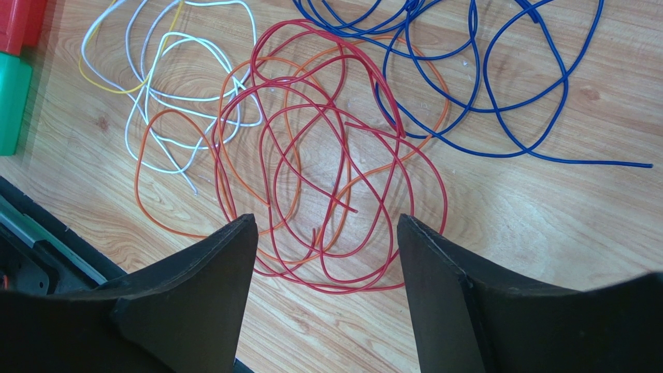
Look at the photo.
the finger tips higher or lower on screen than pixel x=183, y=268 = higher
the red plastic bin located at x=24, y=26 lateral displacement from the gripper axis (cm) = left 28.5
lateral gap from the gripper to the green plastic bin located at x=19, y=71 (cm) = left 30.5
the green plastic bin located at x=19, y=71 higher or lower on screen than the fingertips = higher
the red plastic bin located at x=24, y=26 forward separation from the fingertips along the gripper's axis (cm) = 23.0
